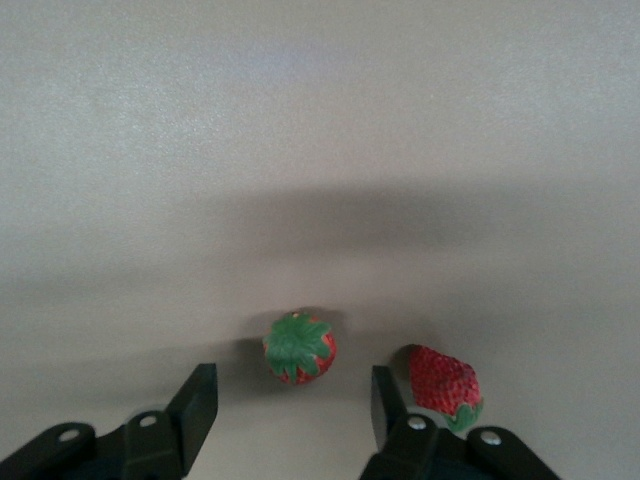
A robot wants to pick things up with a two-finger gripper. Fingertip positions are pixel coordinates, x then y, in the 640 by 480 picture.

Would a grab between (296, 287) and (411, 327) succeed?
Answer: No

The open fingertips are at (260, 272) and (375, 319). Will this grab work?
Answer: No

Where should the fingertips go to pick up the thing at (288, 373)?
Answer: [[243, 343], [357, 333]]

